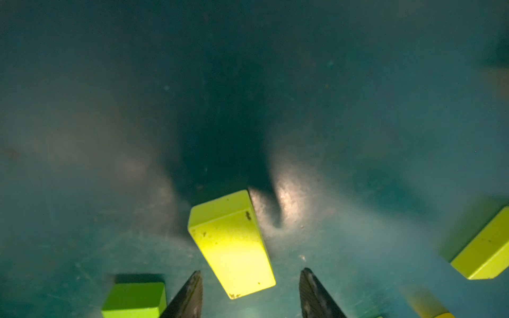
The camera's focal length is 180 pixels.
Robot: what's my move to the scuffed lime-green bar at pixel (x=232, y=245) in my own frame, on all axes, in millimetres?

left 8 millimeters, up 17 millimeters and forward 4 millimeters

Does the darker green cube at pixel (x=134, y=299) lie on the left-hand or right-hand side of the gripper?
1. right 2. left

2

What vertical jog, in the gripper frame, puts the fingertips in line with the darker green cube at pixel (x=134, y=299)?
1. up 22 millimeters 2. down 22 millimeters

2

Estimate the camera's range to the darker green cube at pixel (x=134, y=299).
1. 180 millimeters 2. 106 millimeters

2

